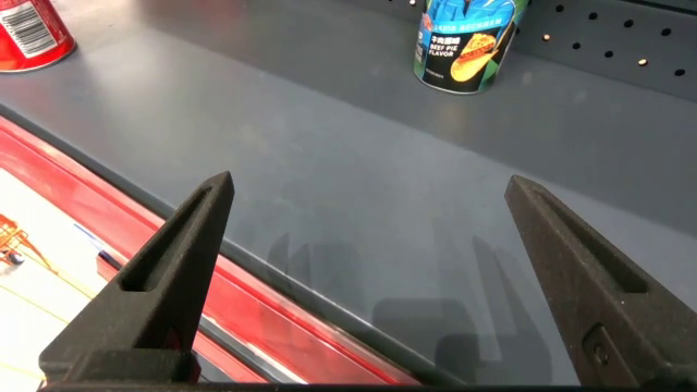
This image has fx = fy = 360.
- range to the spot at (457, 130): 29.6 cm
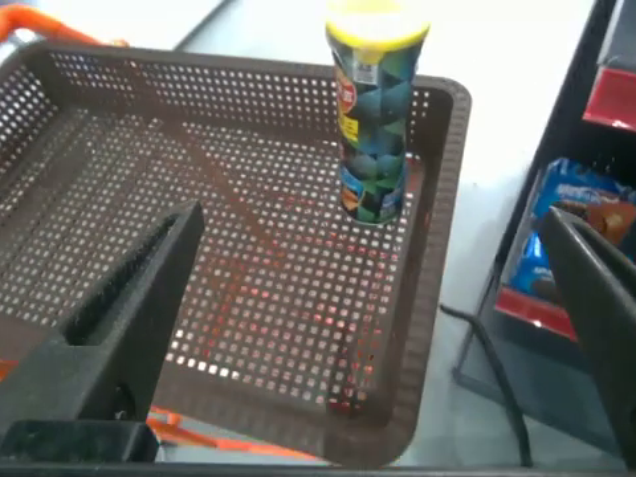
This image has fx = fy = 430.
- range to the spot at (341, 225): 43.4 cm
